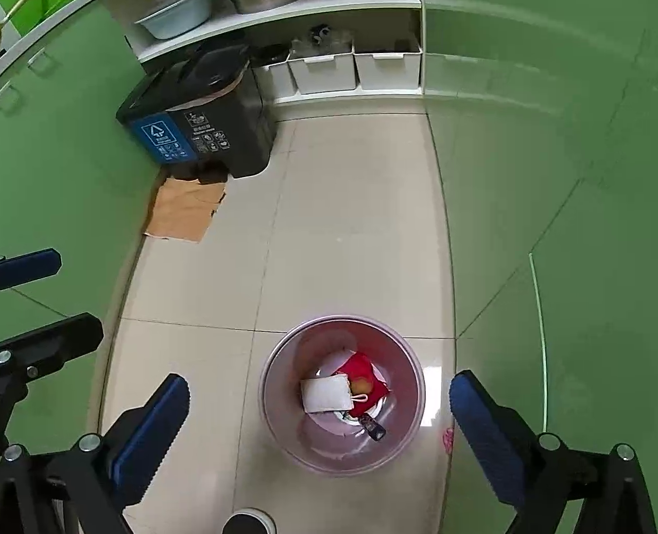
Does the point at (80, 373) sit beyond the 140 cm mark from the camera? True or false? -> False
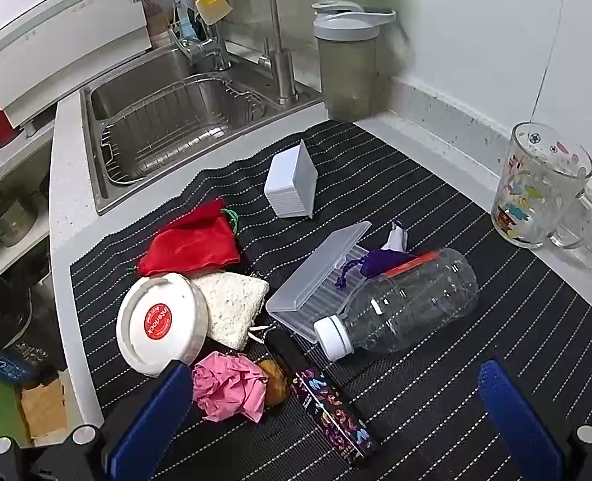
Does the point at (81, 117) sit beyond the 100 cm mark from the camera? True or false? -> False
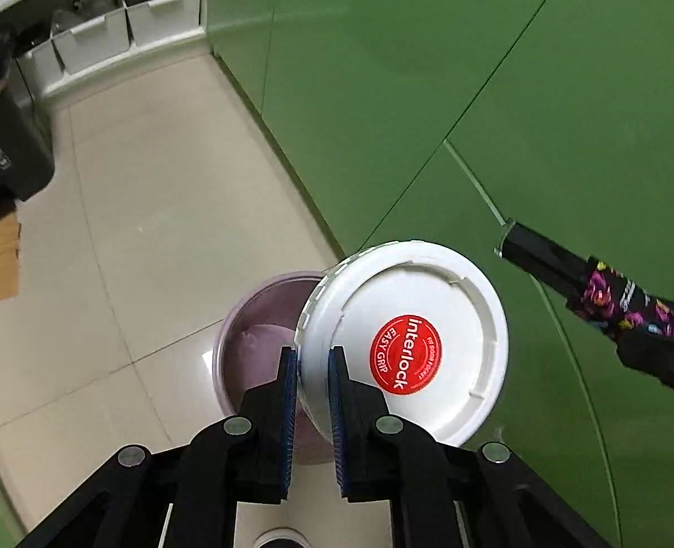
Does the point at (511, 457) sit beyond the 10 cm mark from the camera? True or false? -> False
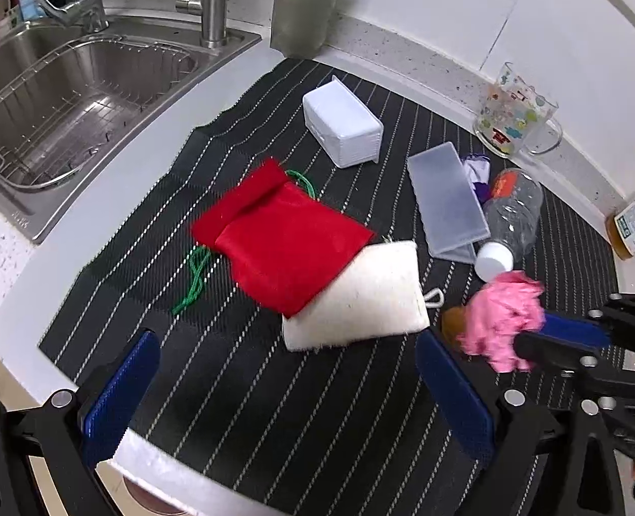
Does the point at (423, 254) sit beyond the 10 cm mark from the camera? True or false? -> True
